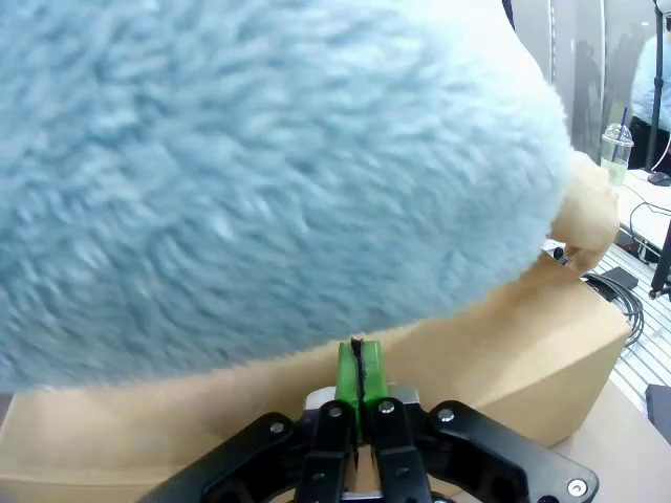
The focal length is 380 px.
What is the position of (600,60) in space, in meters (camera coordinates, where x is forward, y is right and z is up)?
(2.060, 2.003, 1.460)

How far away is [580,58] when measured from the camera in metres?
2.253

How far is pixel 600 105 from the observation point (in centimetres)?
223.5

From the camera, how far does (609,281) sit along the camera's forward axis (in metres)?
0.568

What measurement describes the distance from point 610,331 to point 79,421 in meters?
0.278

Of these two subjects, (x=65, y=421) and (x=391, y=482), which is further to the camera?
(x=65, y=421)

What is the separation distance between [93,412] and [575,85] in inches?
135.19

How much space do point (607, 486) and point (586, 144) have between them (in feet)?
10.388

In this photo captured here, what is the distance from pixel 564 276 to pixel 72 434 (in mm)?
297

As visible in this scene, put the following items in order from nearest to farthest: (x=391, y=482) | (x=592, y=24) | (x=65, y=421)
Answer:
(x=391, y=482) < (x=65, y=421) < (x=592, y=24)

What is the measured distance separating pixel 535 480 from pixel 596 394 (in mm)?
181

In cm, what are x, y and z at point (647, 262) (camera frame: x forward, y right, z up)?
(65.4, 71.9, -1.7)

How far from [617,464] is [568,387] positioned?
4.24 inches

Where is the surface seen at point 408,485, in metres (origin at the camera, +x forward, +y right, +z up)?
(0.070, 0.016, -0.050)

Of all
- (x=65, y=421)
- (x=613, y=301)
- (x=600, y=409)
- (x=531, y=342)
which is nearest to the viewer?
(x=65, y=421)

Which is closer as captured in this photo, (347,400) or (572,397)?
(347,400)

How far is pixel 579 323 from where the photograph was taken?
18.1 cm

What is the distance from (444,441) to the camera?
0.296ft

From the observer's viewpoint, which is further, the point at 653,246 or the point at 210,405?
the point at 653,246

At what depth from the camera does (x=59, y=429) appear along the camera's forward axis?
133 millimetres

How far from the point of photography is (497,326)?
18.8cm

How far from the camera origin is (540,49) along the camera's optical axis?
2.659 m

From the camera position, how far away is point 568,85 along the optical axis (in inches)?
98.41
